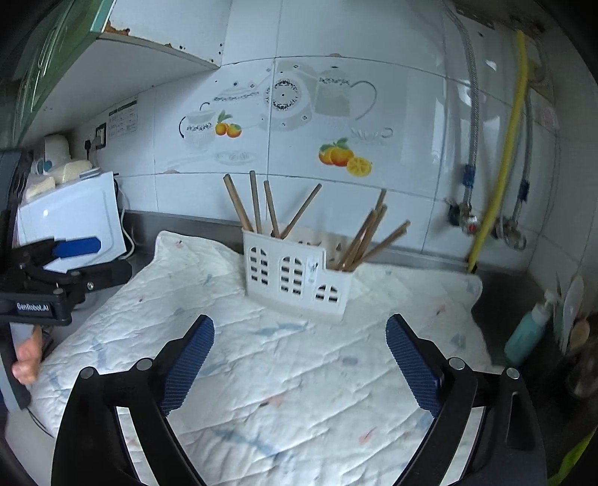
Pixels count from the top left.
Camera-to-point at (381, 308) range? It's roughly 43.0 centimeters from the lens.
Find the real distance, not the image one, between the point at (180, 116) and the point at (187, 254). Around 33.7 centimeters, point to point.
How far from the camera would you say the point at (241, 135) is? I'd estimate 41.3 centimeters.
